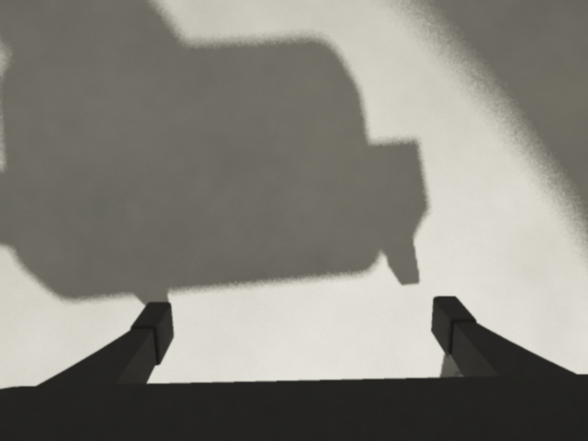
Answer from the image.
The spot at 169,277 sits 18 centimeters from the camera.
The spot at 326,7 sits 21 centimeters from the camera.
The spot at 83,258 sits 18 centimeters from the camera.
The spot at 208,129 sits 20 centimeters from the camera.
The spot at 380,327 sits 18 centimeters from the camera.
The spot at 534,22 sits 22 centimeters from the camera.
